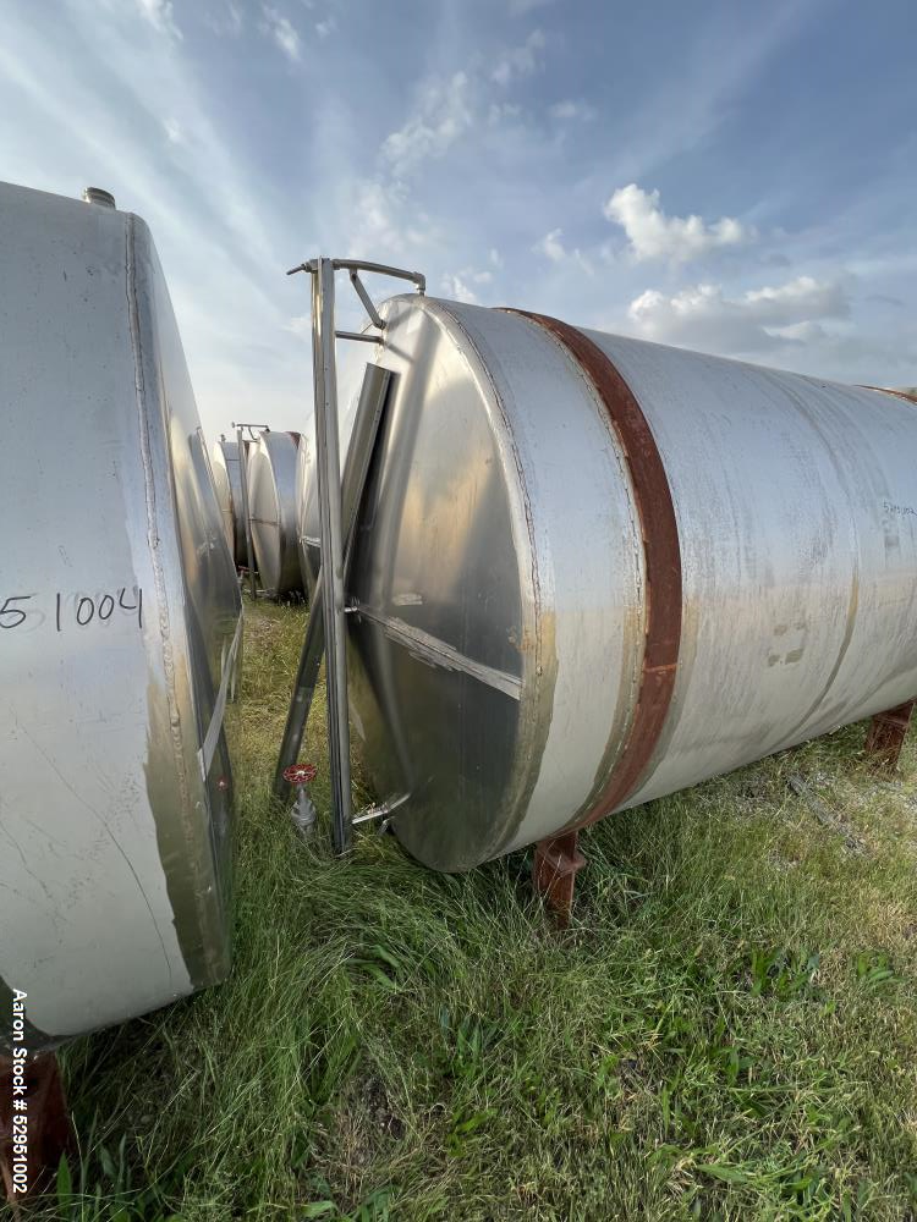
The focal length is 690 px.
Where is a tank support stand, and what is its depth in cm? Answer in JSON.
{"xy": [558, 873], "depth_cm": 289.9}
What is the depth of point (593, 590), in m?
2.13
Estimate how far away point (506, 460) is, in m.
2.08
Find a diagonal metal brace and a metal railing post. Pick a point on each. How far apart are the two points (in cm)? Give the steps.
Diagonal metal brace: at (351, 508), depth ≈ 290.3 cm
Metal railing post: at (331, 546), depth ≈ 276.6 cm
Offset in the image plane ≈ 18.1 cm
Depth offset = 290.3 − 276.6 = 13.7 cm
Total distance = √(offset in the image plane² + depth offset²) = √(18.1² + 13.7²) = 22.7 cm
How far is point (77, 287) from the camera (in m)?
1.65
